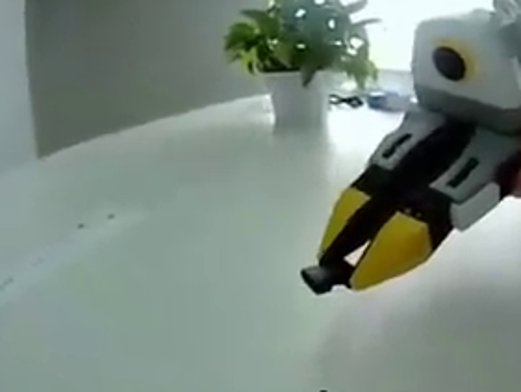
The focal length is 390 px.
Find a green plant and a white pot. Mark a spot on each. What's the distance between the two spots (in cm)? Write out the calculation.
Green plant: pixel (304, 32), depth ≈ 76.7 cm
White pot: pixel (301, 106), depth ≈ 85.0 cm
Difference in the image plane ≈ 14.9 cm
Depth difference = 85.0 - 76.7 = 8.3 cm
Distance = sqrt(difference in the image plane^2 + depth difference^2) = sqrt(14.9^2 + 8.3^2) = 17.1 cm
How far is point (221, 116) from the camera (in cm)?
112.2
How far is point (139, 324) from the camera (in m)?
0.226
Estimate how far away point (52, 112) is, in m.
2.404
